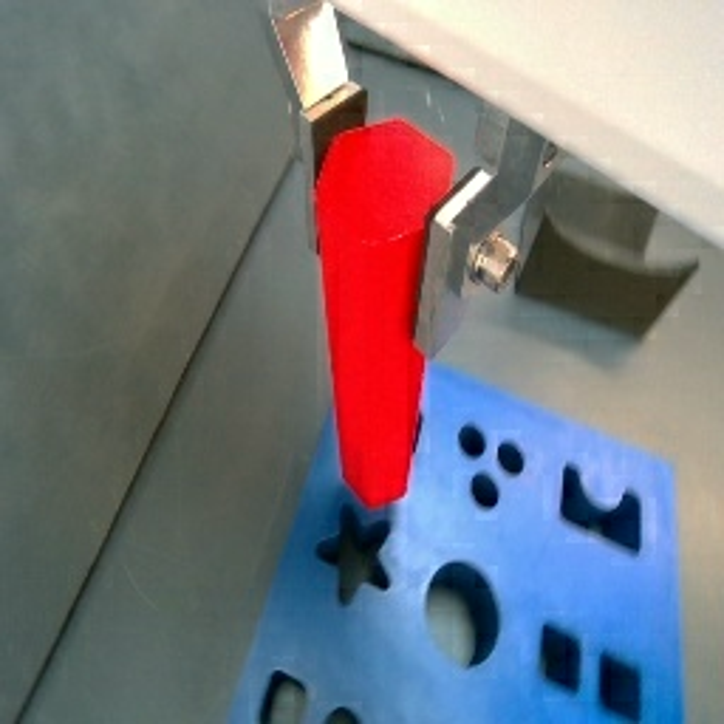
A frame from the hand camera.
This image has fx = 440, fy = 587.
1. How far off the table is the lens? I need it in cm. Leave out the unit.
31.5
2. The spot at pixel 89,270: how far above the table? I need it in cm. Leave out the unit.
7.9
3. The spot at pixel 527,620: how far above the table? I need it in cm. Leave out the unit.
4.8
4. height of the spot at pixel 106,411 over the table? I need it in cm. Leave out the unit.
3.7
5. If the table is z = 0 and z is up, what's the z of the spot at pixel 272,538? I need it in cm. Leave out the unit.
0.0
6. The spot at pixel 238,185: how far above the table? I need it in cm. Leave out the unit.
3.1
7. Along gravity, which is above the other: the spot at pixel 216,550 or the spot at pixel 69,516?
spot at pixel 69,516
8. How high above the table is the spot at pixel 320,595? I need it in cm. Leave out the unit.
4.9
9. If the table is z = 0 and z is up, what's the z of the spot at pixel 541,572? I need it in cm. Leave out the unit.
4.8
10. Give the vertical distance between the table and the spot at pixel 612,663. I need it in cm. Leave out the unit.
4.0
